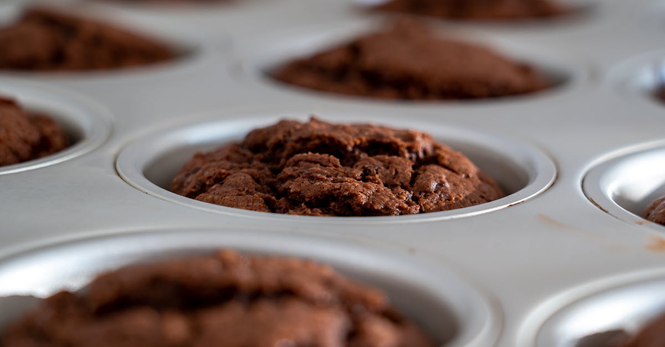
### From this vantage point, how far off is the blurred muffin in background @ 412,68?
25.1 centimeters.

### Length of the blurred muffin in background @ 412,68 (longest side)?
6.0 centimeters.

